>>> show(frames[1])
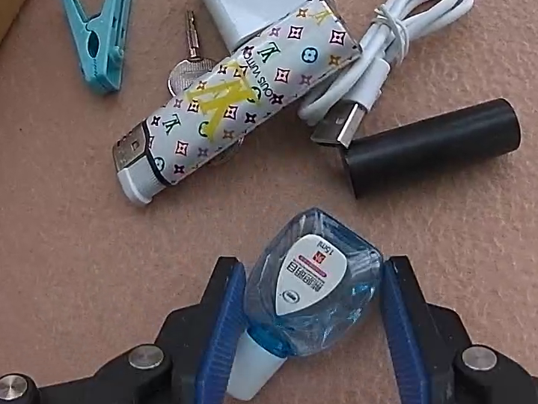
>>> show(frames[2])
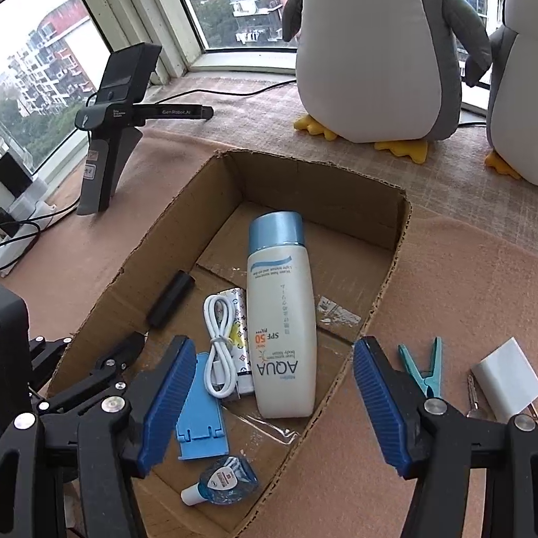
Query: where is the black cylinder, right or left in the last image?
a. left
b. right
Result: a
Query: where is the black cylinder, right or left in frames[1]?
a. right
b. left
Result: a
